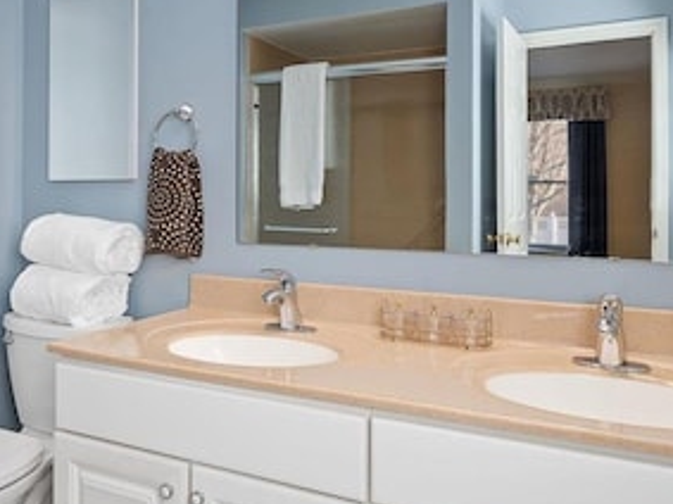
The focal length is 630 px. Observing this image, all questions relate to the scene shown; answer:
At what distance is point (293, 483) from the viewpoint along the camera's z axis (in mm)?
1174

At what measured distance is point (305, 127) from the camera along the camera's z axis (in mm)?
1748

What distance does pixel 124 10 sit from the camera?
76.8 inches

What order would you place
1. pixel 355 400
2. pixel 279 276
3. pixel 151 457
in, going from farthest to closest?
pixel 279 276 → pixel 151 457 → pixel 355 400

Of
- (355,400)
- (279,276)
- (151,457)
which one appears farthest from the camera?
(279,276)

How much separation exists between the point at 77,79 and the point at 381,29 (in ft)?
3.61

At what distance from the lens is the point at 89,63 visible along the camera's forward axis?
203cm

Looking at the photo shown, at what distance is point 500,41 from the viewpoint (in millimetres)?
1485

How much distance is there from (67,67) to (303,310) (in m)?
1.20

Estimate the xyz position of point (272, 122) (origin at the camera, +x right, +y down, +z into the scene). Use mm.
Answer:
(-193, -383, 1791)

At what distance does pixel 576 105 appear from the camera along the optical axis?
1.43m

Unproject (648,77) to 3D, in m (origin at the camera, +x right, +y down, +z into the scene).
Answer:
(0.67, -0.38, 1.38)

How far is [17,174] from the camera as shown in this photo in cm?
218

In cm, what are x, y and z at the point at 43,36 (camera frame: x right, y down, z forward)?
(-105, -77, 212)

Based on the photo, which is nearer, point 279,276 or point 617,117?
point 617,117

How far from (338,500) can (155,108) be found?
1341mm

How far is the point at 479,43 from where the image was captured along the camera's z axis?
59.3 inches

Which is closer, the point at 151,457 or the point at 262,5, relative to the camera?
the point at 151,457

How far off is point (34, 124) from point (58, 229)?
49 cm

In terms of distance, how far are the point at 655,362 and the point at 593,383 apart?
0.52 feet

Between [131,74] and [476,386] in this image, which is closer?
[476,386]

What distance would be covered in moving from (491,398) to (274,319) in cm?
79

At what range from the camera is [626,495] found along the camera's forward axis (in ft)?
3.10
